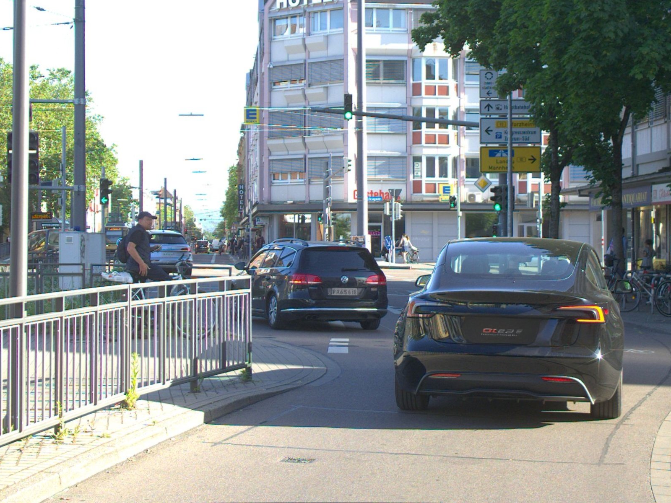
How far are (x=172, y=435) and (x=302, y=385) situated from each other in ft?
12.4

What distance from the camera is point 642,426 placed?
11519 millimetres

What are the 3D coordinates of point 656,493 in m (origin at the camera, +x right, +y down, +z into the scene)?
(1.91, 1.43, 8.57)

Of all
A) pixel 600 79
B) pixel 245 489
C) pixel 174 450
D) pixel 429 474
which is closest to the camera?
pixel 245 489

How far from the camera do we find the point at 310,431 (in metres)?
11.0

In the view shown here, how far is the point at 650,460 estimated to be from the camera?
9.85 meters

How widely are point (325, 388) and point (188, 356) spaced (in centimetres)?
210

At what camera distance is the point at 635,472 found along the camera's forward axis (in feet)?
30.8

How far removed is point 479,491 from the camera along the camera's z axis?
8625 mm

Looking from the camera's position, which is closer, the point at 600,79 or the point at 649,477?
the point at 649,477

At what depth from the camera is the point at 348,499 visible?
840cm

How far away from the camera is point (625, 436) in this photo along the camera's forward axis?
35.9 ft

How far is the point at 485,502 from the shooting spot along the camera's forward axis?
27.2 ft

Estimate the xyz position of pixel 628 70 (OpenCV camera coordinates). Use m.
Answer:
(5.21, -3.20, 25.61)

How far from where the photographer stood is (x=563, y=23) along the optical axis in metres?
25.0

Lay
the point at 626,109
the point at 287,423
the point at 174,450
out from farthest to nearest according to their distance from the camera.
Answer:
the point at 626,109, the point at 287,423, the point at 174,450

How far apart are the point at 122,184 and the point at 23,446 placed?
36.0 m

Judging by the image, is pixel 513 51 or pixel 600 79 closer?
pixel 600 79

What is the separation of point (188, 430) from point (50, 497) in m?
2.52

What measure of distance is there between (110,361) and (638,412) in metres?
4.75

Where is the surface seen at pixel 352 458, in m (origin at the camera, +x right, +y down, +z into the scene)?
(0.11, 1.40, 9.79)

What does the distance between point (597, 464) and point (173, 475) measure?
2893 millimetres

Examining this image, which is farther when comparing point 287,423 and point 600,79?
point 600,79
